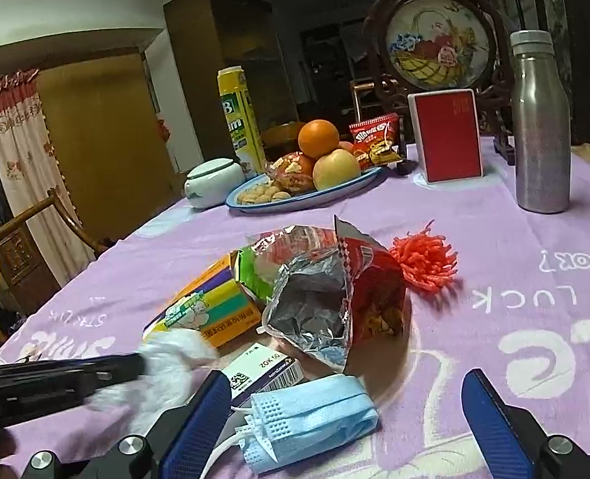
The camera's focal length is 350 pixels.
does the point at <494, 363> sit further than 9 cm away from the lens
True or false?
True
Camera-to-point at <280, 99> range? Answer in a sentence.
From the viewpoint of this photo, the point at <280, 99> is 327.6 cm away.
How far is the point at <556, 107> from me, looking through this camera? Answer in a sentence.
Along the camera's viewing axis, the point at <556, 107> is 28.2 cm out.
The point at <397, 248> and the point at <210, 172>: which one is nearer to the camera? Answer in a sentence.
Between the point at <397, 248> and the point at <210, 172>, the one that comes first in depth is the point at <397, 248>.
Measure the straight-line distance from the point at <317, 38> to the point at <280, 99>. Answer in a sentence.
The point at <280, 99> lies at a distance from the point at <317, 38> of about 239.9 cm.
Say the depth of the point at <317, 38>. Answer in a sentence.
The point at <317, 38> appears at a camera distance of 482.9 cm.
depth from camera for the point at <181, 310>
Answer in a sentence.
From the viewpoint of this photo, the point at <181, 310> is 25.7 cm away.
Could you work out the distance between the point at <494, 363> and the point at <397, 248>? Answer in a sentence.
The point at <494, 363> and the point at <397, 248> sit about 12.7 cm from each other.
